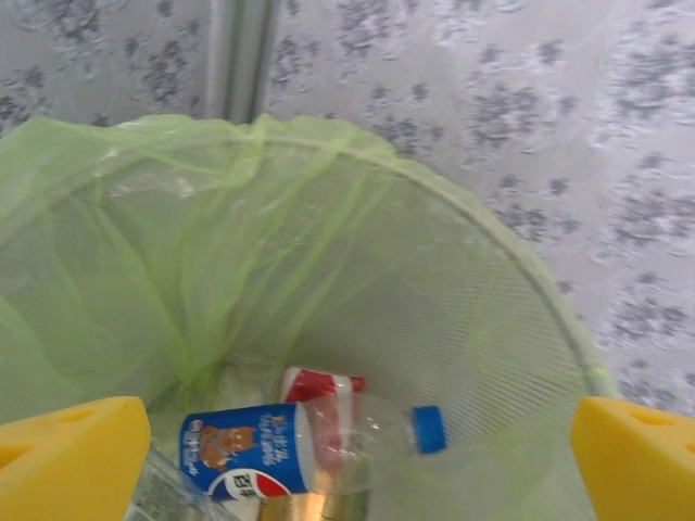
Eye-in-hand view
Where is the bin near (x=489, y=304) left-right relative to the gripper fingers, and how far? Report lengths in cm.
right by 7.4
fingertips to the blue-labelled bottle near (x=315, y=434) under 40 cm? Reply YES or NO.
YES
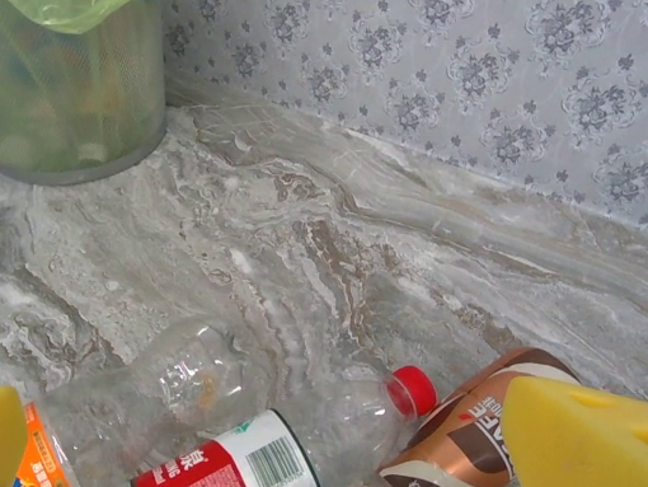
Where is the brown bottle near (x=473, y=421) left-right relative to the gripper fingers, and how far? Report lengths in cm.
right by 12.7
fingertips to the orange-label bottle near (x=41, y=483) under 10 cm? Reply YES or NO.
NO
